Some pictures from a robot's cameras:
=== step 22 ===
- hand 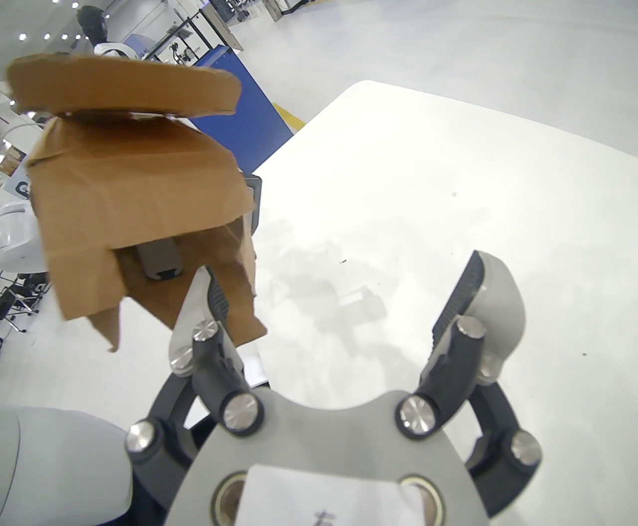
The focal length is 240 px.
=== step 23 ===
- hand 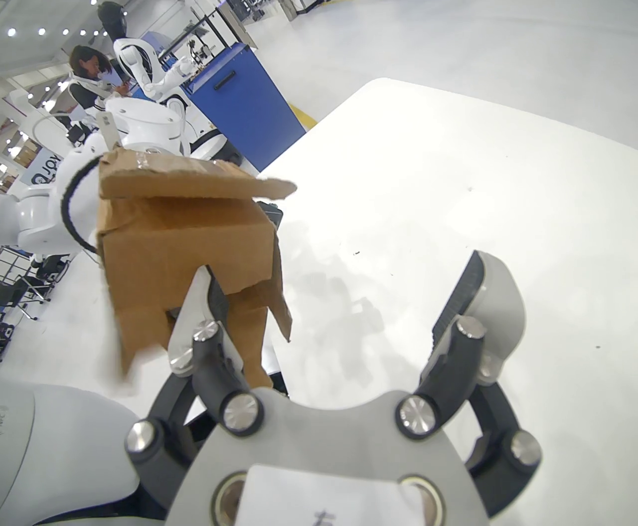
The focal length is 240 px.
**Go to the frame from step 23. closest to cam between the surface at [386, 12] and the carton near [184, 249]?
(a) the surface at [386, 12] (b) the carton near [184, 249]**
(b) the carton near [184, 249]

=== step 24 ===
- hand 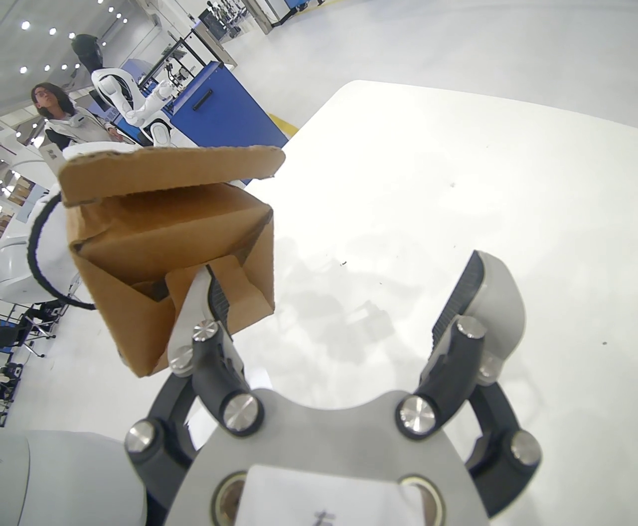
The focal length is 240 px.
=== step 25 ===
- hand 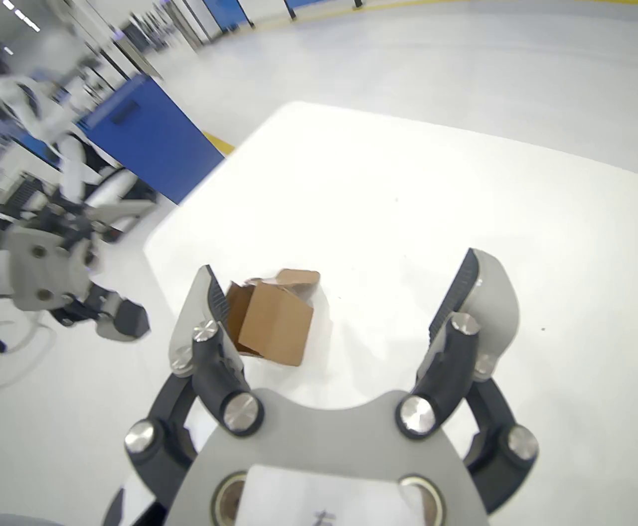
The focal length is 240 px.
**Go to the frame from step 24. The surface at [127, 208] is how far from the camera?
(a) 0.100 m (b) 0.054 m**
(a) 0.100 m

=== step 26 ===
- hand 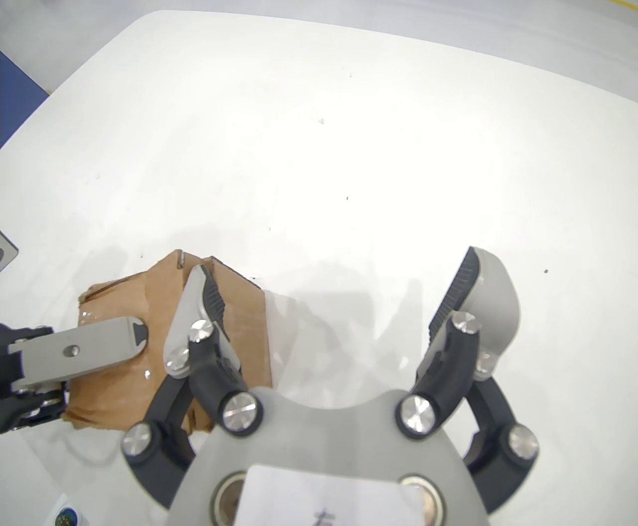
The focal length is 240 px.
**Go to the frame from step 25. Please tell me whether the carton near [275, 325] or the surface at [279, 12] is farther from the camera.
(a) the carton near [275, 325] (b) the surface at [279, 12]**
(b) the surface at [279, 12]

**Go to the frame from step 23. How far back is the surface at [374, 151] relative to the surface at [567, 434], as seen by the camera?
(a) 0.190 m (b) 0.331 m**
(b) 0.331 m

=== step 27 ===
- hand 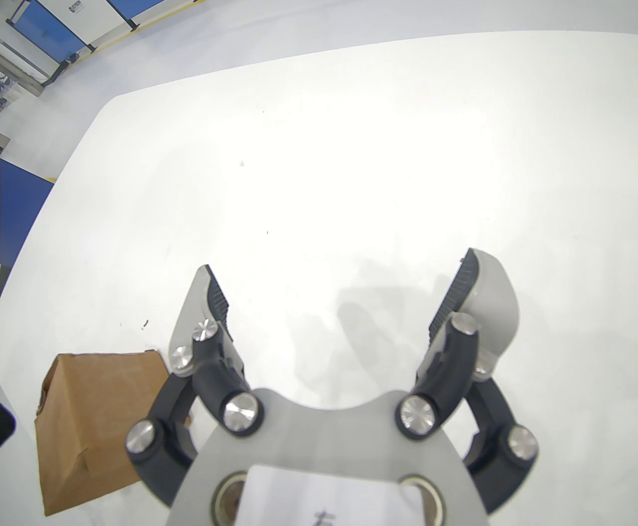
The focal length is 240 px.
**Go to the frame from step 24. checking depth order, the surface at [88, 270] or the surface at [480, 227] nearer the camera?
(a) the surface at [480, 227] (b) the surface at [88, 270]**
(b) the surface at [88, 270]

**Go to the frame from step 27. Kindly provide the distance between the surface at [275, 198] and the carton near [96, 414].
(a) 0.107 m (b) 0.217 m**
(b) 0.217 m

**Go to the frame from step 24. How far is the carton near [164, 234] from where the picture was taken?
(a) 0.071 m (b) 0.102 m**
(b) 0.102 m

